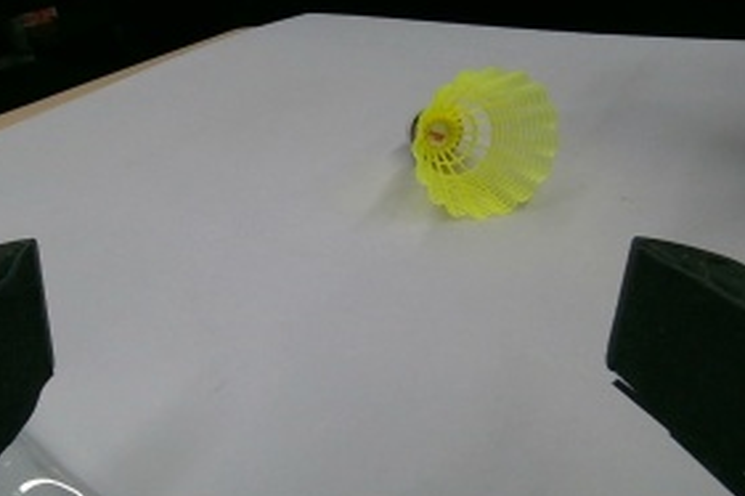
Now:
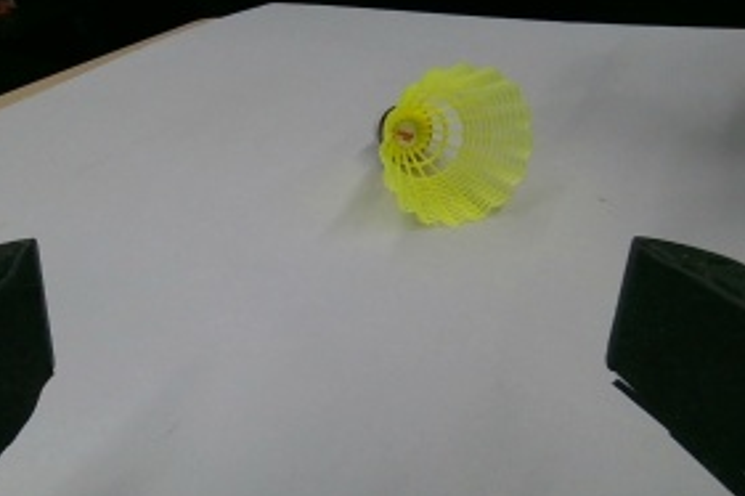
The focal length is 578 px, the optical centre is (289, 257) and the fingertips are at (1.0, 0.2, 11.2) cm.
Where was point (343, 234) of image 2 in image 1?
[374, 226]
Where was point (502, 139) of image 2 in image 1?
[529, 139]
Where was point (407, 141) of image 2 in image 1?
[438, 141]
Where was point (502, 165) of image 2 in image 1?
[528, 164]
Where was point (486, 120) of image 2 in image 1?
[514, 122]
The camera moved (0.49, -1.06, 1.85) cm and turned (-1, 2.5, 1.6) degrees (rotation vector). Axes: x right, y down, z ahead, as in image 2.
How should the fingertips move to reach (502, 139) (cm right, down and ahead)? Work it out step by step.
Match in image 1: (529, 139)
Lens distortion: small
Corrected for the turn = (529, 139) rotated by (1, -2.5, -1.6) degrees = (497, 124)
Parallax in y = 124 − 139 = -15 px
Pixels from centre = 124 − 257 = -133 px
Depth = (focal length × move down − pixels from centre × move ahead) / parallax = (578 × (-1.06) − (-133) × 1.85) / (-15) = (-612.68 − (-246.05)) / (-15) = -366.63 / (-15) = 24.4 cm
Right of the camera = (x − centre x) × depth / focal length = (502 − 289) × 24.4 / 578 = 9.0 cm
Down from the camera = (y − centre y) × depth / focal length = (139 − 257) × 24.4 / 578 = -5.0 cm
Offset = (right, down, depth) − fingertips = (9.0, -5.0, 24.4) − (1.0, 0.2, 11.2) = (8.0, -5.2, 13.2) cm
Between the fingers? no
